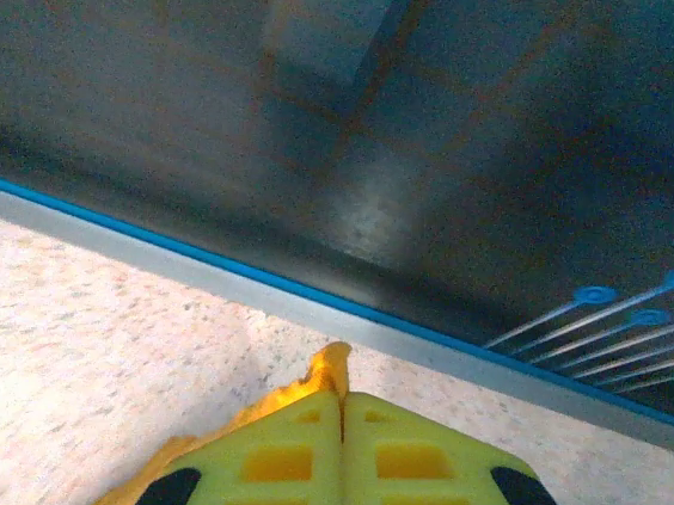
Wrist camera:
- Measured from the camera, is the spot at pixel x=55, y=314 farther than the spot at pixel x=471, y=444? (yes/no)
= yes
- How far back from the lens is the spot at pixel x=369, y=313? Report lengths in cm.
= 29.5
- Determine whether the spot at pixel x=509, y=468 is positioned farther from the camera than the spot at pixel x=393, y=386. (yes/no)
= no
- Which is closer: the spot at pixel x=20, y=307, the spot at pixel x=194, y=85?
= spot at pixel x=194, y=85
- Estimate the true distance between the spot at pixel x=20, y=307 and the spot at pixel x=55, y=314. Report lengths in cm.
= 1.6
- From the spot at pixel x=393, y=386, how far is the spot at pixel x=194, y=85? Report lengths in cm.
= 19.4
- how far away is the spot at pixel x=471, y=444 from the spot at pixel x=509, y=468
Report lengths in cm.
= 0.7
